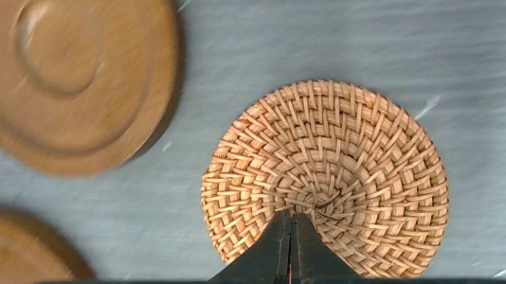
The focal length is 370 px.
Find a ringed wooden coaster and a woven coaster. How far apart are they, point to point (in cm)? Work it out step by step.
Ringed wooden coaster: pixel (34, 254), depth ≈ 17.3 cm
Woven coaster: pixel (330, 151), depth ≈ 14.1 cm
Difference in the image plane ≈ 14.3 cm
Depth difference = 17.3 − 14.1 = 3.2 cm
Total distance = √(difference in the image plane² + depth difference²) = √(14.3² + 3.2²) = 14.7 cm
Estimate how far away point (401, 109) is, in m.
0.135
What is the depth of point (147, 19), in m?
0.139
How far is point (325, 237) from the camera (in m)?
0.147
